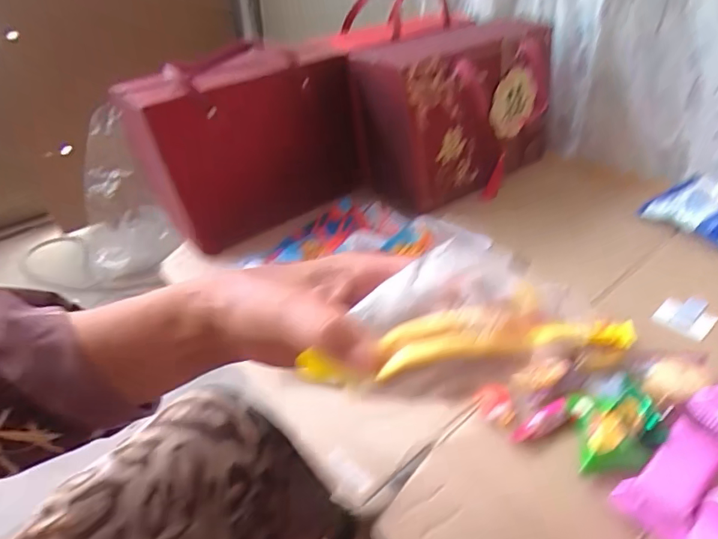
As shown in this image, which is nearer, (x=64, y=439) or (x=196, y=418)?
(x=64, y=439)

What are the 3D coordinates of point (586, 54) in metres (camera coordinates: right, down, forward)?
(0.340, -0.320, 0.668)

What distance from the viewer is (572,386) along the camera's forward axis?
364 millimetres

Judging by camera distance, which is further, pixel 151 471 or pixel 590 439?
pixel 151 471

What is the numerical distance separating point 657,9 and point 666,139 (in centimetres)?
16.8

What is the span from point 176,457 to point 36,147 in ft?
4.098

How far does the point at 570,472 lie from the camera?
12.33 inches

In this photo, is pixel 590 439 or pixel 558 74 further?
pixel 558 74

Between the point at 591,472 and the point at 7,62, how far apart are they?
1309 mm

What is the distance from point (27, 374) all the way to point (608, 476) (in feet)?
1.189

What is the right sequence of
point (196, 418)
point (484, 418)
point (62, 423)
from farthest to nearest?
1. point (196, 418)
2. point (484, 418)
3. point (62, 423)

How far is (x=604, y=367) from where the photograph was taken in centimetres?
36.8

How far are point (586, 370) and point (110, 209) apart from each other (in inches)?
57.05

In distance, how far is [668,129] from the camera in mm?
614

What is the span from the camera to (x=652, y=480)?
0.939ft

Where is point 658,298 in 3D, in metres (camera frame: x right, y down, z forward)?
(0.297, 0.029, 0.437)

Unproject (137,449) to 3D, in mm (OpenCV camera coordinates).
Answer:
(-168, 138, 381)

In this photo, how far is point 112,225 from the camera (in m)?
1.514

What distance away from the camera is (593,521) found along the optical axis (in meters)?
0.289

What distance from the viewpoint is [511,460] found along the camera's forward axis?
334 millimetres

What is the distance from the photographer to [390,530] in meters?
0.334

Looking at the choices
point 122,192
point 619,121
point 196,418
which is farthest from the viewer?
point 122,192

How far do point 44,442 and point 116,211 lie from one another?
129.1cm
